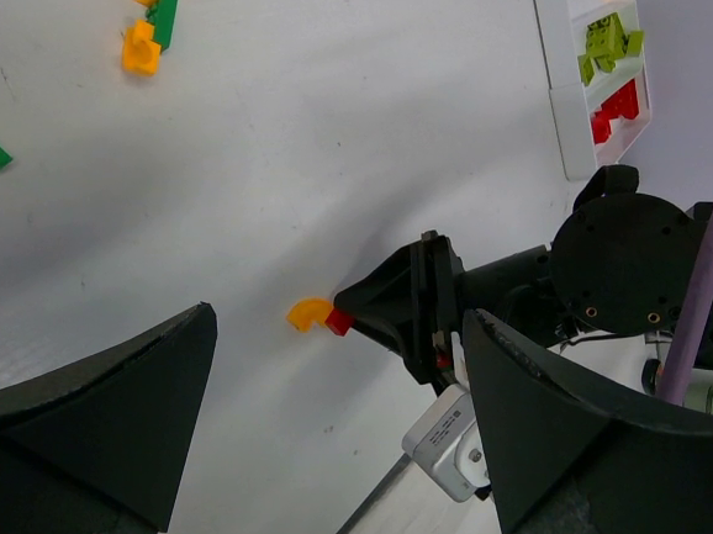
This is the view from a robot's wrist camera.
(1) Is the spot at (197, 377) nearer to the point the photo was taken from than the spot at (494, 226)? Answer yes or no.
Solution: Yes.
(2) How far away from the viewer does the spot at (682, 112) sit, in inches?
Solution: About 29.8 inches.
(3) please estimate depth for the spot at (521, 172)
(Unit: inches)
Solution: About 22.7 inches.
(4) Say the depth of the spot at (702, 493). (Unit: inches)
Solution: About 2.0 inches.
